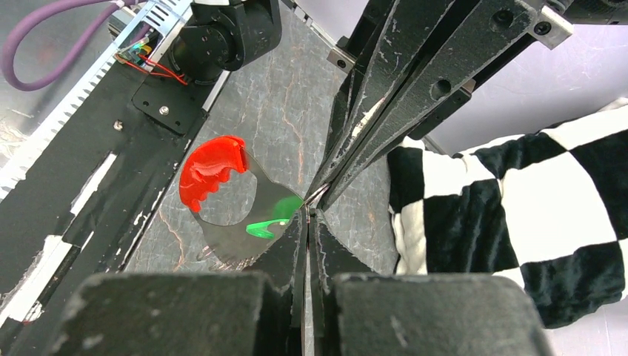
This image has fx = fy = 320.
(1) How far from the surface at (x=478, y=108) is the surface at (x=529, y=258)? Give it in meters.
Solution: My estimate is 0.388 m.
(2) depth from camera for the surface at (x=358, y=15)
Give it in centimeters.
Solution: About 63.3 cm from the camera.
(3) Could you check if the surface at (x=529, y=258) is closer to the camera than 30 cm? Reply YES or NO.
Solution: NO
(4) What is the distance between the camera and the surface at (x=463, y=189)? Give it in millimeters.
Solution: Close to 532 mm.
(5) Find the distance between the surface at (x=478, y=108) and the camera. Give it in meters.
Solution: Estimated at 0.751 m.
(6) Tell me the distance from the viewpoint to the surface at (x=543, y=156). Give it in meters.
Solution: That's 0.548 m.
